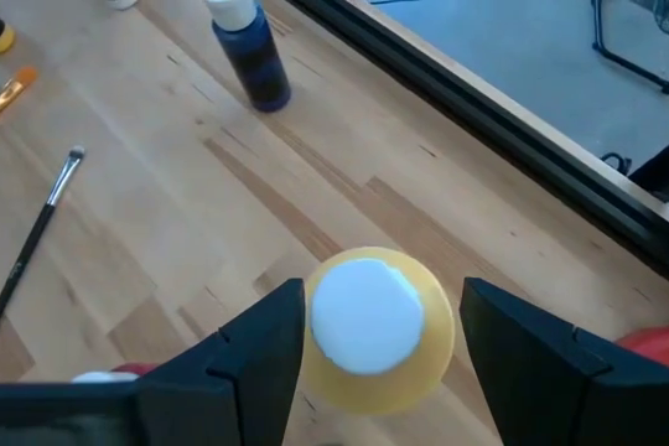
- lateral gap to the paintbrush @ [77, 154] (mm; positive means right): -231
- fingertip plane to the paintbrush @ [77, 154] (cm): 22.1
